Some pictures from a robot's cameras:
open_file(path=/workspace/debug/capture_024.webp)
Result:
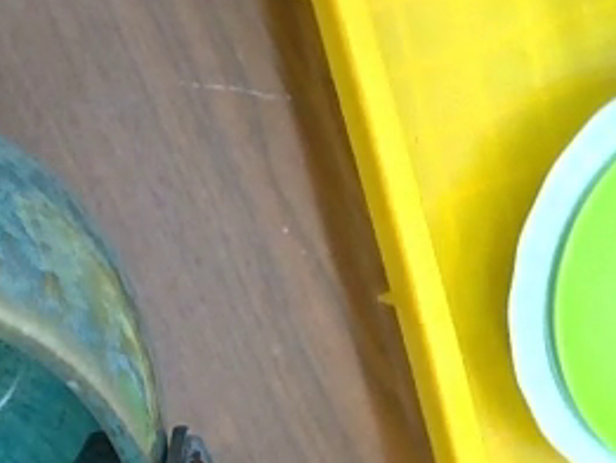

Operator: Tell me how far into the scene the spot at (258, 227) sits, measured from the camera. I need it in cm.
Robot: 38.0 centimeters
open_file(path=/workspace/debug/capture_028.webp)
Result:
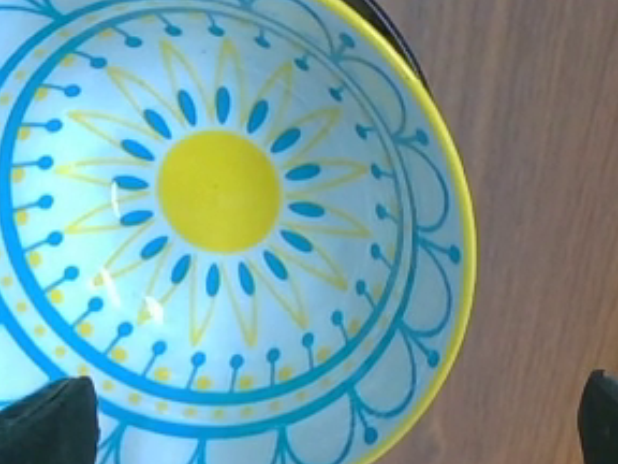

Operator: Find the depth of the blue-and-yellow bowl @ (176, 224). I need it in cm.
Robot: 21.4 centimeters
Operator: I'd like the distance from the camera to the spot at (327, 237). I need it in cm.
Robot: 20.8 centimeters
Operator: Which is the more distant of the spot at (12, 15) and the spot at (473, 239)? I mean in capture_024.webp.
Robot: the spot at (473, 239)
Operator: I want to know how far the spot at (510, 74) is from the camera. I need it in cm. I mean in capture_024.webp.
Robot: 40.3 centimeters
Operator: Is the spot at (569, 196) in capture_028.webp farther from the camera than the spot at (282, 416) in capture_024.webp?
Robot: no
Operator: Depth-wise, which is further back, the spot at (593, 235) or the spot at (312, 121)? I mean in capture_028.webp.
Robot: the spot at (593, 235)
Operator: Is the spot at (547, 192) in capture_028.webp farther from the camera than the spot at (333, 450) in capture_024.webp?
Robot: no
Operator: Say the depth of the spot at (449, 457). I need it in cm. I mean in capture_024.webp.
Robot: 35.5 centimeters
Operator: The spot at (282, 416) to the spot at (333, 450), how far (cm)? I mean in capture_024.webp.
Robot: 2.8 centimeters
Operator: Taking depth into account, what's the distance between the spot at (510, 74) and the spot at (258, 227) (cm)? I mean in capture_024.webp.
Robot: 12.0 centimeters
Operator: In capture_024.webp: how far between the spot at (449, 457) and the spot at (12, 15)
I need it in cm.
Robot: 23.3 centimeters
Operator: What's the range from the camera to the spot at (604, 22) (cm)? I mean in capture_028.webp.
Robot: 28.1 centimeters
